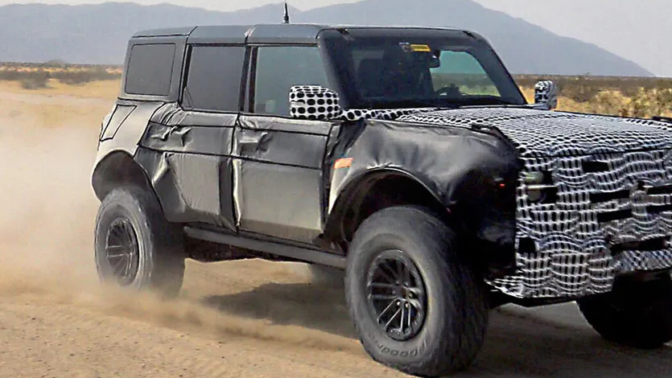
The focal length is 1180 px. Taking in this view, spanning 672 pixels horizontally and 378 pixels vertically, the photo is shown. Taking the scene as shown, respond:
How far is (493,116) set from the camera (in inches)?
274

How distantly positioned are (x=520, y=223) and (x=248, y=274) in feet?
16.5

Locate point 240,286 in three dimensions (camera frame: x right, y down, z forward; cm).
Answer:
(-82, 84, 1017)

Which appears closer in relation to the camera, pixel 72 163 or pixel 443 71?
pixel 443 71

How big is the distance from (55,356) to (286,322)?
6.76 ft

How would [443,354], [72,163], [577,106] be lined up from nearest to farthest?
[443,354], [72,163], [577,106]

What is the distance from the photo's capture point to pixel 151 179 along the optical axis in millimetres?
8727

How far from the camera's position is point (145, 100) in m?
9.00

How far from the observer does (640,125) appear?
23.1 feet

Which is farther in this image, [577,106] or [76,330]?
[577,106]

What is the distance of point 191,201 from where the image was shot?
8310mm

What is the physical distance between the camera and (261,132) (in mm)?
7666

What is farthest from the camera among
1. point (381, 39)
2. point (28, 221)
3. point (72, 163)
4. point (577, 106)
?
point (577, 106)

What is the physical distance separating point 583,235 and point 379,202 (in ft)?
4.74

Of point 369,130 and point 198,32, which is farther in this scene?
point 198,32

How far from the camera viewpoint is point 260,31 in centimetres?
805

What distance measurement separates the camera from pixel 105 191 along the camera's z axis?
953cm

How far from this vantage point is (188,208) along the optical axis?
837 centimetres

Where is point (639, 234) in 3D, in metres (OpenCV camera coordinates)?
(1.66, 0.25, 6.40)

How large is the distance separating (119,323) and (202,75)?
1852 millimetres

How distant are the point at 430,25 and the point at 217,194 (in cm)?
204

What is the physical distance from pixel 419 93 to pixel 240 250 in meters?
1.81

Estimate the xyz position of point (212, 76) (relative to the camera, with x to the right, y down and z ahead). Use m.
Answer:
(-0.87, -0.80, 8.36)
